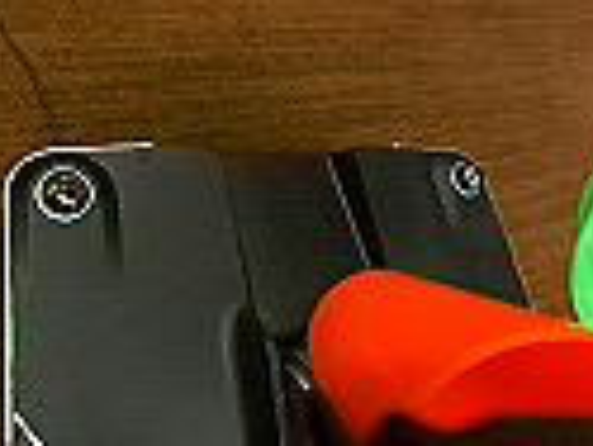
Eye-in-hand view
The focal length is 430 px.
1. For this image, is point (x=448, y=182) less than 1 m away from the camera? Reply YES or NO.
YES
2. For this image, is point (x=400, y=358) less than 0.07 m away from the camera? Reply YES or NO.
NO
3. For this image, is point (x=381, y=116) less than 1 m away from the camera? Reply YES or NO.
YES
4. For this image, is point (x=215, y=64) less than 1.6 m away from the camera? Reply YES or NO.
YES
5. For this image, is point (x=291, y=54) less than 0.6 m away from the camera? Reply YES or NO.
NO
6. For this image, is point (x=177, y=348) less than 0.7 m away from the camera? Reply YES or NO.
YES
